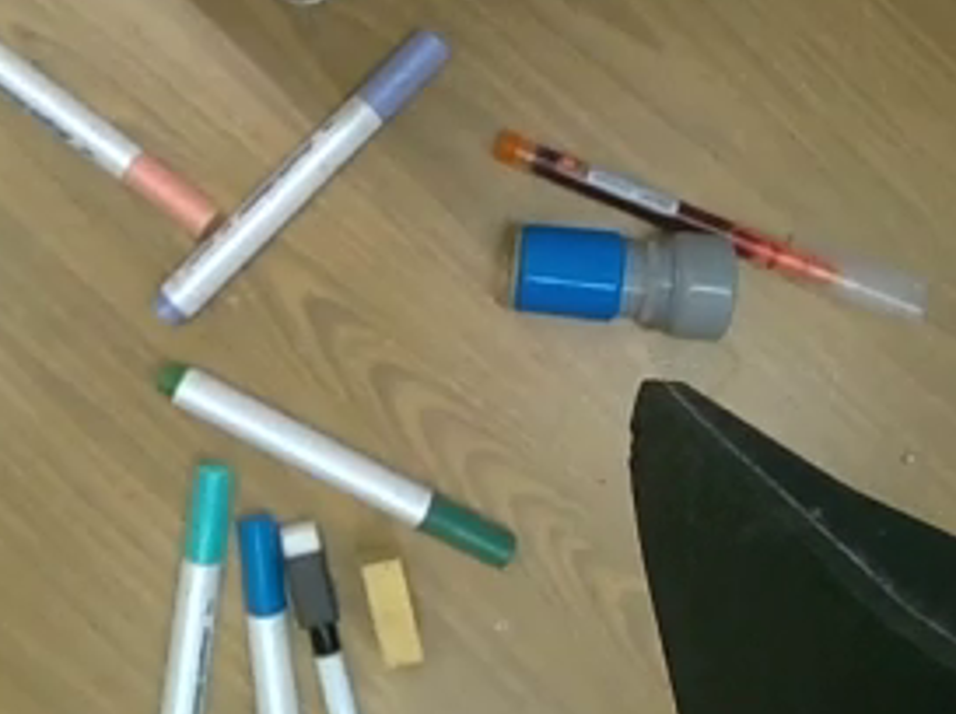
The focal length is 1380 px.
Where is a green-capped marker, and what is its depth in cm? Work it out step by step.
Location: (330, 463)
Edge pixels: (158, 373), (514, 555)
Span in the image = √((514 - 158)² + (555 - 373)²) = 400 px
True span ≈ 12.5 cm
Distance = focal length · true span / span in the image = 1380 · 12.5 / 400 = 43.1 cm
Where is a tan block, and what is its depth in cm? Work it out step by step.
Location: (390, 607)
Edge pixels: (380, 563), (404, 665)
Span in the image = √((404 - 380)² + (665 - 563)²) = 105 px
True span ≈ 3.2 cm
Distance = focal length · true span / span in the image = 1380 · 3.2 / 105 = 42.1 cm
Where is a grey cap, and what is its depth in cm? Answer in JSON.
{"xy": [698, 288], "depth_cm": 40.4}
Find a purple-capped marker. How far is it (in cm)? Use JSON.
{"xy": [306, 176], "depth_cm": 43.0}
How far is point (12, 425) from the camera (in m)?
0.44
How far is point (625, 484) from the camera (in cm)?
43.7
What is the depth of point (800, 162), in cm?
43.8
